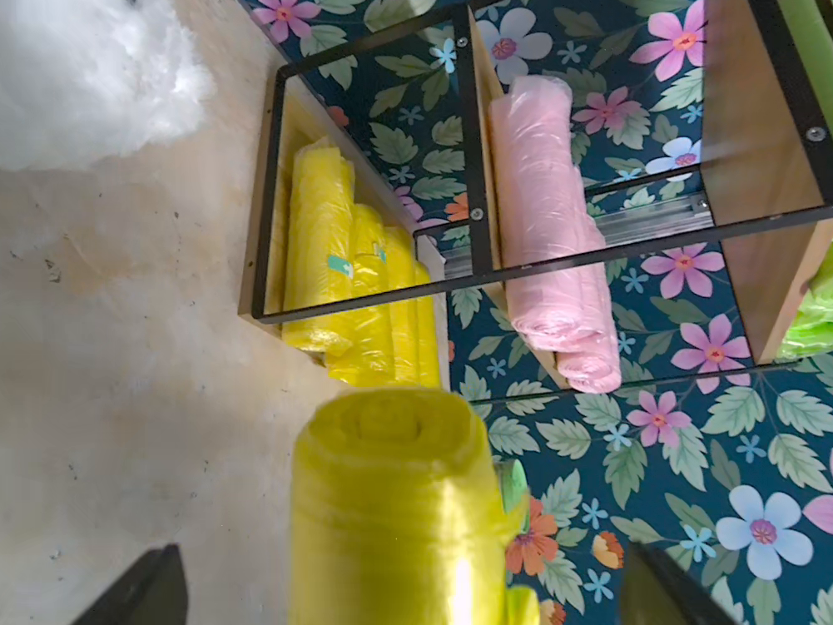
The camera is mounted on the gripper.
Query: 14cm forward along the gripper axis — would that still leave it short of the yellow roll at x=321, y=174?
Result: Yes
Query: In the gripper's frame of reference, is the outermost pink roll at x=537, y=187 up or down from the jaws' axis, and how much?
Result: Down 3cm
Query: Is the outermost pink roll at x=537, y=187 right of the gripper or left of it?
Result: Right
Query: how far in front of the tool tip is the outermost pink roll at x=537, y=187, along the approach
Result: 26cm
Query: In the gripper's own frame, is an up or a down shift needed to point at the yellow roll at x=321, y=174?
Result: Down
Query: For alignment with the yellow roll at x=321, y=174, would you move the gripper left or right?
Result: Left
